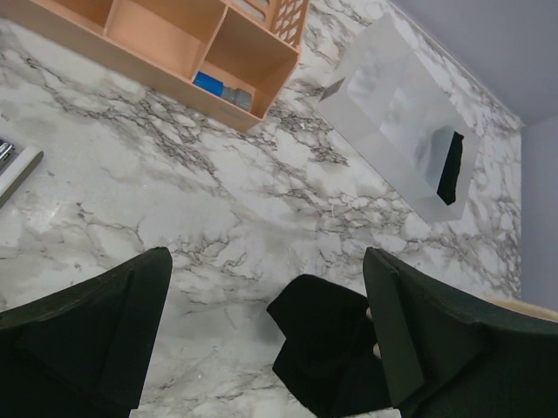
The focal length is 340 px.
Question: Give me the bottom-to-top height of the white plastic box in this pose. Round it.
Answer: Its top is 6cm up.

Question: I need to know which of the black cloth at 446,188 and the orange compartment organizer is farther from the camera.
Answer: It would be the black cloth.

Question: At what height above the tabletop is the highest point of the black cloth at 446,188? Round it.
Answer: Its top is 5cm up.

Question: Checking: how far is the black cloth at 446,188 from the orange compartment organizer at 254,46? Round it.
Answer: I get 38cm.

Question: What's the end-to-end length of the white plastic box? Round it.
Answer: 31cm or so.

